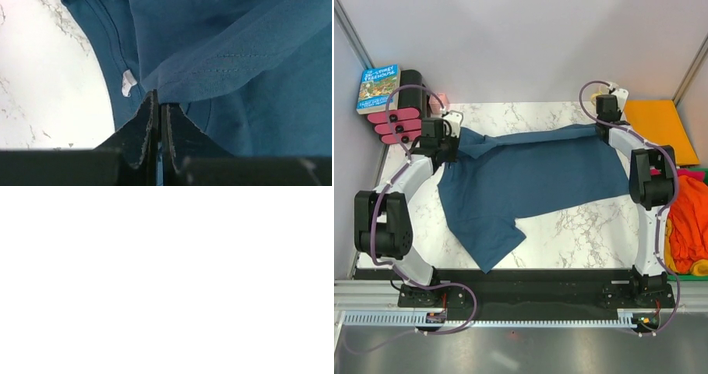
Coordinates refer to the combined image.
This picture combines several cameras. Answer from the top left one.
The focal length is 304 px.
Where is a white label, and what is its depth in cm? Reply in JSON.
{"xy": [127, 82], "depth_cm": 24.9}
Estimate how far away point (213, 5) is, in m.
0.22
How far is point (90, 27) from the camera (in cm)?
25.2
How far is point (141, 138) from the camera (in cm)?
8.7
